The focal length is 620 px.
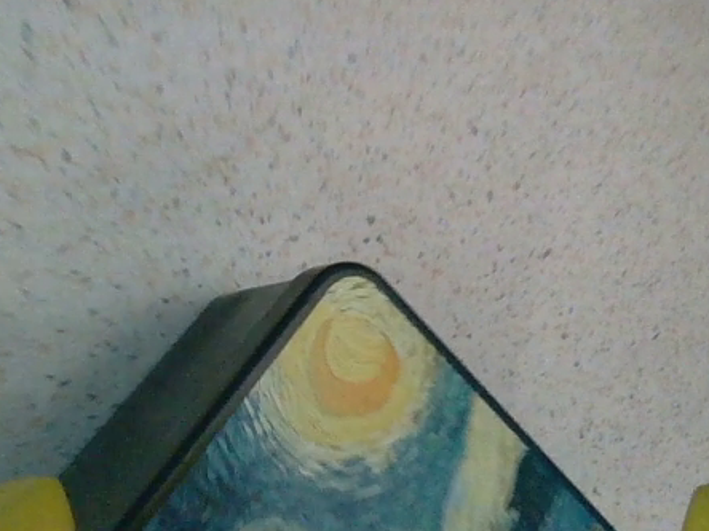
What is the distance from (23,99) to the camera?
0.654 feet

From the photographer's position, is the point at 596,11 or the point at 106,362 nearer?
the point at 106,362

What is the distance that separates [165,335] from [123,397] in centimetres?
2.4

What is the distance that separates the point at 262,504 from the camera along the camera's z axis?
137 millimetres

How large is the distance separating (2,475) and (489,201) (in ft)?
0.749

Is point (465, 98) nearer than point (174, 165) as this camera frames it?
No

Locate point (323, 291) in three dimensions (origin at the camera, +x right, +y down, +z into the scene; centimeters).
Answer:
(-0.7, 0.6, 15.2)

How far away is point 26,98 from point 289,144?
0.092m

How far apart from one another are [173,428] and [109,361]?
0.233ft

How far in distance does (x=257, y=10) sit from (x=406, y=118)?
7.8cm

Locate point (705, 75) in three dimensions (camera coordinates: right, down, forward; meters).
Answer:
(0.241, -0.130, 0.424)

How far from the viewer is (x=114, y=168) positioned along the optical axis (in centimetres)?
21.2

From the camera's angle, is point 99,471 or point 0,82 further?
point 0,82

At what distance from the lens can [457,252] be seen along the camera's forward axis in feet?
0.945

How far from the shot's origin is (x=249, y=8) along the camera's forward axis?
0.804ft

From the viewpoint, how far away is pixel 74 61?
0.209 metres

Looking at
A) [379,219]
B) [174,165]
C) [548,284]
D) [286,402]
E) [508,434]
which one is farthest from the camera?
[548,284]

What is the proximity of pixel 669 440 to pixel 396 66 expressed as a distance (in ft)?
0.885

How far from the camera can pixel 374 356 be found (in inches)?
6.15

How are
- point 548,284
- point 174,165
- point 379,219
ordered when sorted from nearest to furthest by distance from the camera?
point 174,165 < point 379,219 < point 548,284

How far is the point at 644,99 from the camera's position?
1.254 feet

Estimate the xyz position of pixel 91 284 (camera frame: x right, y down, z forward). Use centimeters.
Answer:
(-8.6, 0.6, 20.4)

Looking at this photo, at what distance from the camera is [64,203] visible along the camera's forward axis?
0.202m
